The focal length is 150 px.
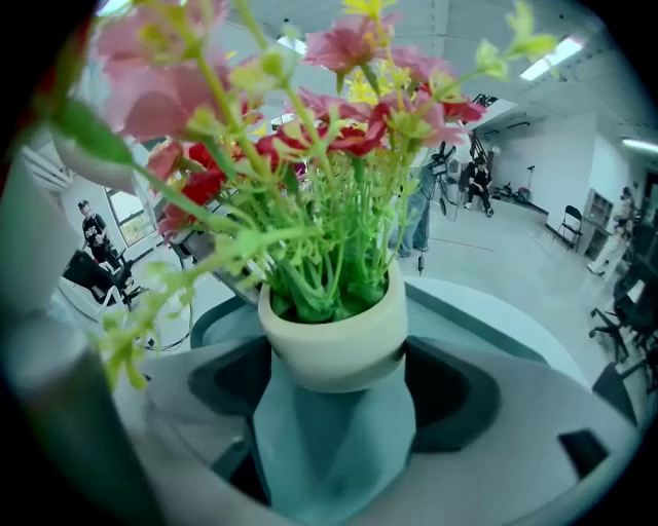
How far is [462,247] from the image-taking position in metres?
1.51
